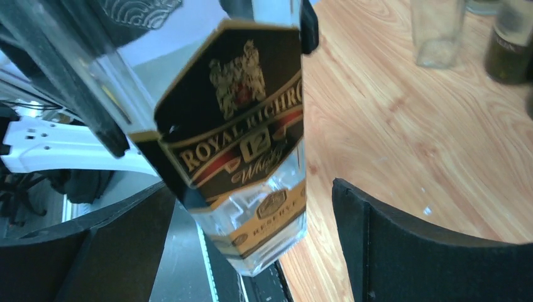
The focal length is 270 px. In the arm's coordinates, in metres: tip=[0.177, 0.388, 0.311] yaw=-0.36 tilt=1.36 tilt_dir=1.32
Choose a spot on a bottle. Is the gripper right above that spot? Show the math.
Bottle: at (508, 55)
Where the gripper would land: (353, 246)
Offset right in the image ≈ 0.223 m
Offset up in the image ≈ 0.195 m
Image right, in the arm's axes = (cos(yaw), sin(yaw)) = (cos(-0.36), sin(-0.36)) = (0.936, -0.352)
Image up, in the arm's axes = (-sin(yaw), cos(yaw)) = (0.352, 0.936)
Move = offset right * image right + offset up * image up = 0.223 * (0.936, -0.352) + 0.195 * (0.352, 0.936) = (0.277, 0.104) m
Goal = tip + move = (0.177, 0.388) + (0.277, 0.104) = (0.454, 0.492) m
Length of the move = sqrt(0.277^2 + 0.104^2) = 0.296 m
Lined up (within 0.02 m)? 0.296 >= 0.02, so no
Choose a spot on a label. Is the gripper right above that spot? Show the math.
Label: at (513, 24)
Where the gripper would land: (353, 246)
Offset right in the image ≈ 0.217 m
Offset up in the image ≈ 0.196 m
Image right, in the arm's axes = (cos(yaw), sin(yaw)) = (cos(-0.36), sin(-0.36)) = (0.936, -0.352)
Image up, in the arm's axes = (-sin(yaw), cos(yaw)) = (0.352, 0.936)
Move = offset right * image right + offset up * image up = 0.217 * (0.936, -0.352) + 0.196 * (0.352, 0.936) = (0.272, 0.107) m
Goal = tip + move = (0.177, 0.388) + (0.272, 0.107) = (0.449, 0.495) m
Length of the move = sqrt(0.272^2 + 0.107^2) = 0.292 m
Lined up (within 0.02 m)? 0.292 >= 0.02, so no
